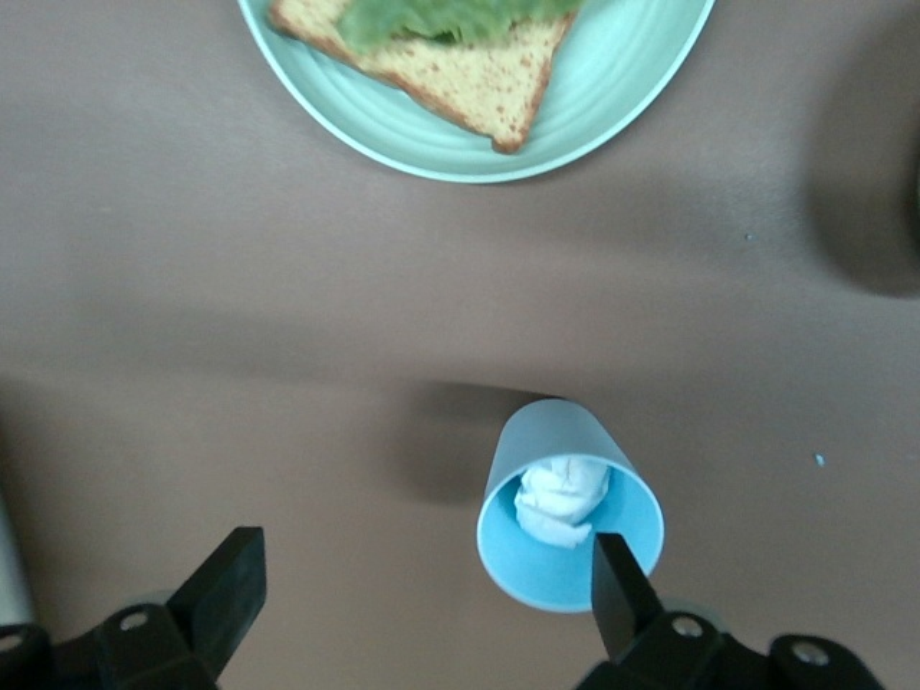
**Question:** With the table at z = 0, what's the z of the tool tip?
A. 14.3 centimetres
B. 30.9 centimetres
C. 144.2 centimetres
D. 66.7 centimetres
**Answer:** A

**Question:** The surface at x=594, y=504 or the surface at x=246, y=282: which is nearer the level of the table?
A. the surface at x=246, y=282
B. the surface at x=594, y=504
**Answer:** A

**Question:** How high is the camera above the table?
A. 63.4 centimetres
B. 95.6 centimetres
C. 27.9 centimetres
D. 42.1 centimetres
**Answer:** C

